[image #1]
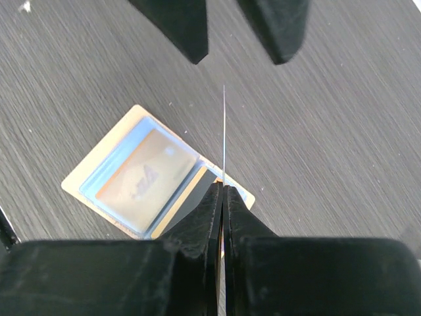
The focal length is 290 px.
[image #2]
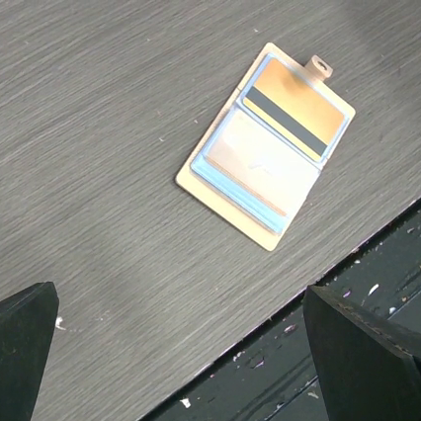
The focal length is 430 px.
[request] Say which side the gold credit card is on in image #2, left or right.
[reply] right
